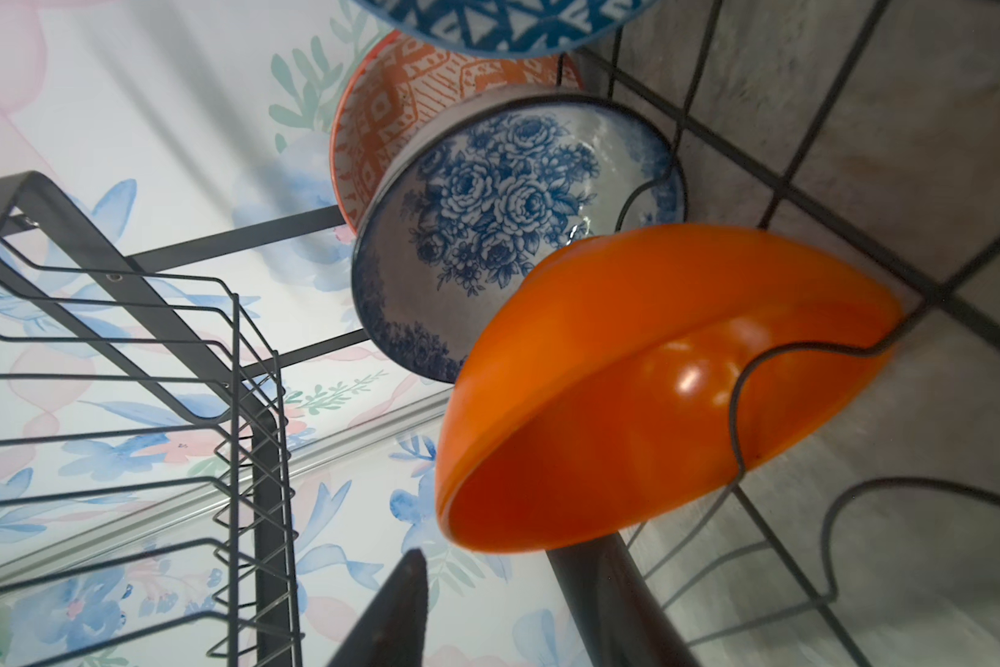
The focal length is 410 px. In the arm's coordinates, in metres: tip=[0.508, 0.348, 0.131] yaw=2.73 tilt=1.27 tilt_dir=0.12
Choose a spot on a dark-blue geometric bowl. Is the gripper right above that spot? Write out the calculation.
Dark-blue geometric bowl: pixel (502, 9)
Where the gripper would land: (831, 428)
Gap right in the picture ≈ -0.094 m
Gap up in the picture ≈ 0.068 m
Picture right, in the arm's axes = (cos(yaw), sin(yaw)) = (cos(2.73), sin(2.73)) = (-0.916, 0.400)
Picture up, in the arm's axes = (-sin(yaw), cos(yaw)) = (-0.400, -0.916)
Move = gap right * picture right + gap up * picture up = -0.094 * (-0.916, 0.400) + 0.068 * (-0.400, -0.916) = (0.059, -0.100) m
Goal = tip + move = (0.508, 0.348) + (0.059, -0.100) = (0.567, 0.248) m
Distance to move = sqrt(0.059^2 + (-0.100)^2) = 0.116 m
Lined up (within 0.02 m)? 0.116 >= 0.02, so no
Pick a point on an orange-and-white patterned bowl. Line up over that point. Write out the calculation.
Orange-and-white patterned bowl: pixel (388, 116)
Where the gripper would land: (831, 428)
Gap right in the picture ≈ -0.177 m
Gap up in the picture ≈ 0.007 m
Picture right, in the arm's axes = (cos(yaw), sin(yaw)) = (cos(2.73), sin(2.73)) = (-0.916, 0.400)
Picture up, in the arm's axes = (-sin(yaw), cos(yaw)) = (-0.400, -0.916)
Move = gap right * picture right + gap up * picture up = -0.177 * (-0.916, 0.400) + 0.007 * (-0.400, -0.916) = (0.159, -0.077) m
Goal = tip + move = (0.508, 0.348) + (0.159, -0.077) = (0.667, 0.271) m
Distance to move = sqrt(0.159^2 + (-0.077)^2) = 0.177 m
Already lined up (within 0.02 m)? 0.177 >= 0.02, so no
